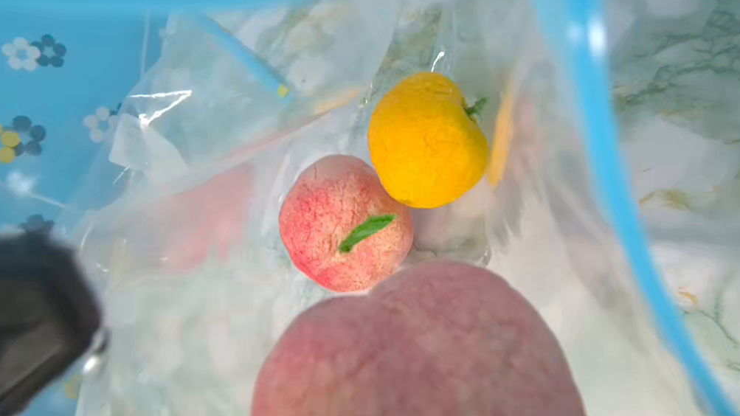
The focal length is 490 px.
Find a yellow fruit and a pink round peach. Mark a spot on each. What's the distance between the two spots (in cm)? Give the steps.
Yellow fruit: pixel (428, 143), depth ~ 24.9 cm
Pink round peach: pixel (344, 229), depth ~ 27.9 cm
Offset across the image ~ 6.1 cm
Depth offset = 27.9 - 24.9 = 3.0 cm
Total distance = sqrt(offset across the image**2 + depth offset**2) = sqrt(6.1**2 + 3.0**2) = 6.8 cm
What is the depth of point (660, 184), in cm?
23.4
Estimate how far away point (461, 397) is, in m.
0.081
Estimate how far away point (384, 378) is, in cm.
8.3
